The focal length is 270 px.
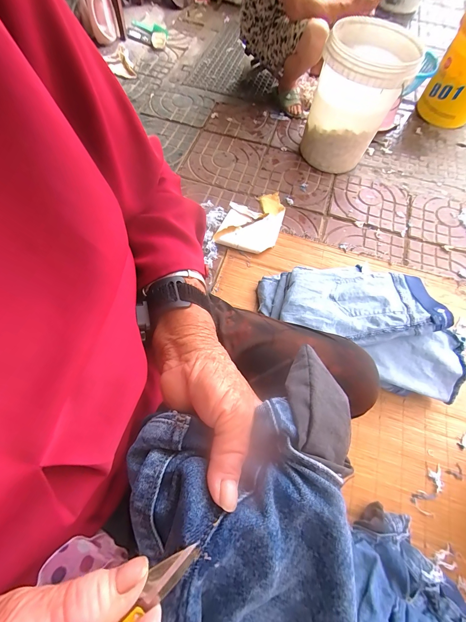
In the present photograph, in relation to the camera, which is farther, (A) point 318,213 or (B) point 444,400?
(A) point 318,213

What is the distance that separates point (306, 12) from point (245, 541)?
1213 millimetres

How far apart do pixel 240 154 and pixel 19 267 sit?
1178mm

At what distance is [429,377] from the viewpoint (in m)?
0.70

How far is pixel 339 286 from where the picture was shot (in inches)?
30.65

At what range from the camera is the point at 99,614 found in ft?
0.40

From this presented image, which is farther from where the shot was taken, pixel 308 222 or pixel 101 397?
pixel 308 222

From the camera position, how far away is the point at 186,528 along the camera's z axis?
15.3 centimetres

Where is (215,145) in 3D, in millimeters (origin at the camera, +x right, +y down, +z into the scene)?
(-74, -700, 1136)

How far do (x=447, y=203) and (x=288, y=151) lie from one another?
0.67 meters

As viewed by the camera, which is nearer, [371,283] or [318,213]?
[371,283]

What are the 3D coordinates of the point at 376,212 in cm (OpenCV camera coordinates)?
(55.5, -37.9, 103.5)

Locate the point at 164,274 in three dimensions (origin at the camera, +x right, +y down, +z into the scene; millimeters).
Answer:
(-62, -33, 241)

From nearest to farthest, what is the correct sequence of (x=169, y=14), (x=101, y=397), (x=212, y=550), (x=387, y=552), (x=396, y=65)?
(x=212, y=550), (x=101, y=397), (x=387, y=552), (x=396, y=65), (x=169, y=14)

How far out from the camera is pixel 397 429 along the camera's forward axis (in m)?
0.72

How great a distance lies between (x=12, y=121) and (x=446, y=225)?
4.246 ft

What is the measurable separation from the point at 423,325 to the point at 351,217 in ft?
1.76

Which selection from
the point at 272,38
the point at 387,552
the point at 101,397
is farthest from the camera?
the point at 272,38

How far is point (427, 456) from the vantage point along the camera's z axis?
2.282ft

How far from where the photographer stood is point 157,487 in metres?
0.18

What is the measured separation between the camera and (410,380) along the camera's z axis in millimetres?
688

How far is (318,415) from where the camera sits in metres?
0.18

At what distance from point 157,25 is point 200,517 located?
190.7 centimetres
